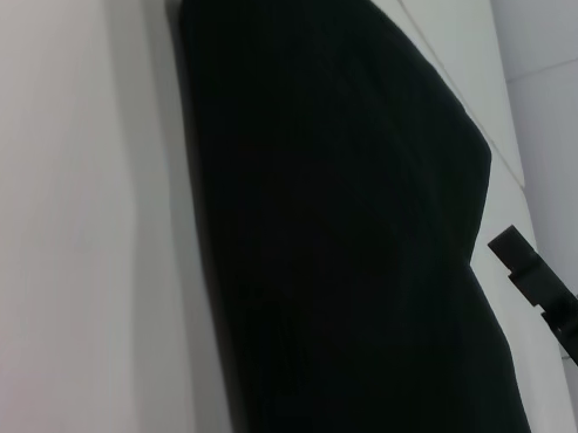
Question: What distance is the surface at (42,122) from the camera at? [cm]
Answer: 16 cm

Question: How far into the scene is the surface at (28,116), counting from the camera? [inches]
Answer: 6 in

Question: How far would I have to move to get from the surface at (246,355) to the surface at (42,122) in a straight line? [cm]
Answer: 9 cm

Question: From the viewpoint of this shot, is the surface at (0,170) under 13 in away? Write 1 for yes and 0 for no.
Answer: 1

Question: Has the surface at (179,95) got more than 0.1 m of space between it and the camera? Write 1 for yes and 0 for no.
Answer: 1

